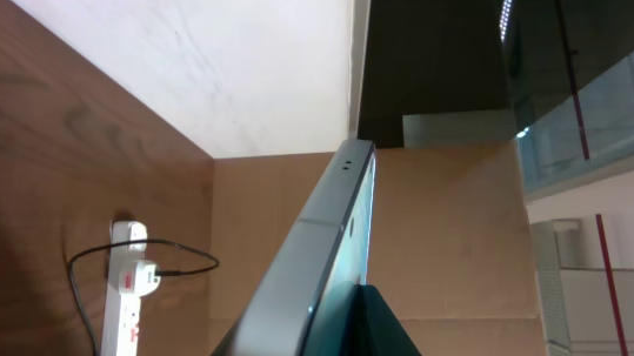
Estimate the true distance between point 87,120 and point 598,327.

The distance separating point 87,120 and point 598,327 is roughly 133.2 inches.

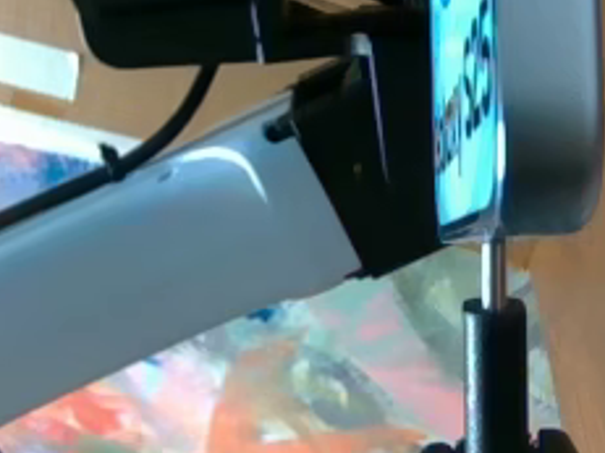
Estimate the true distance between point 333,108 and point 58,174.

The distance separating point 333,108 and point 58,174 is roughly 27.5 inches.

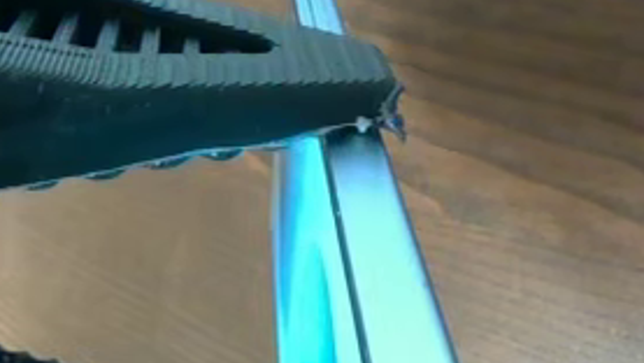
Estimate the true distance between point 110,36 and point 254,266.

The distance separating point 110,36 and point 254,266 is roughly 9.3 inches.

